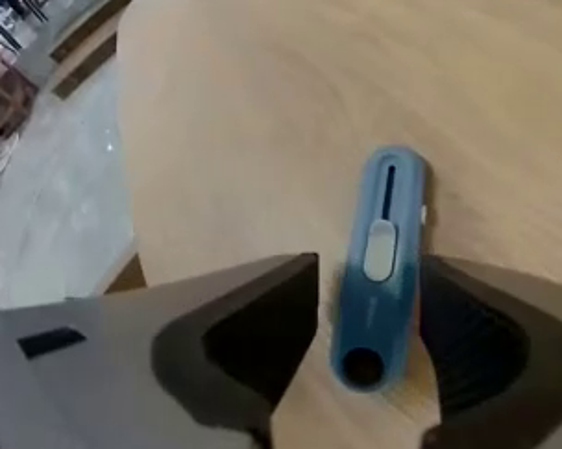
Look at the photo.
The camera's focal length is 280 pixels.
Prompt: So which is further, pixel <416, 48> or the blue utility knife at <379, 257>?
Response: pixel <416, 48>

